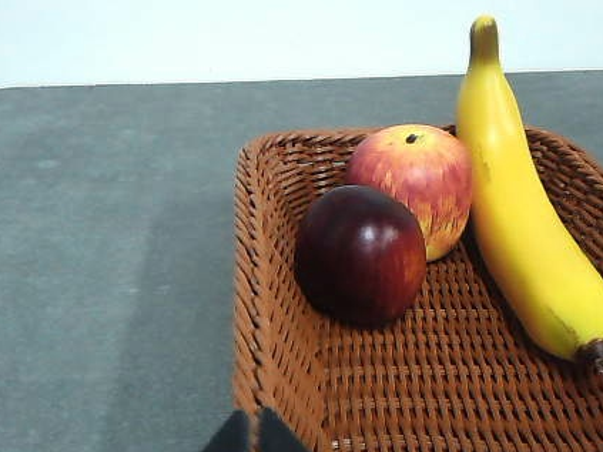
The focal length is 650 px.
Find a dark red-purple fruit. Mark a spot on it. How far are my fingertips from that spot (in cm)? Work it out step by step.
Where the fingertips would meet: pixel (259, 428), depth ≈ 12.3 cm
Dark red-purple fruit: pixel (359, 247), depth ≈ 29.3 cm
Ahead = object depth - fingertip depth = 29.3 - 12.3 = 17.0 cm
Right of the fingertips ≈ 4.7 cm
Down from the fingertips ≈ -4.1 cm
Straight-line distance = √(ahead² + right² + down²) = √(17.0² + 4.7² + (-4.1)²) = 18.1 cm
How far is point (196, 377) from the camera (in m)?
0.31
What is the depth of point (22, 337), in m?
0.34
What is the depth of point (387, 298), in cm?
30.2
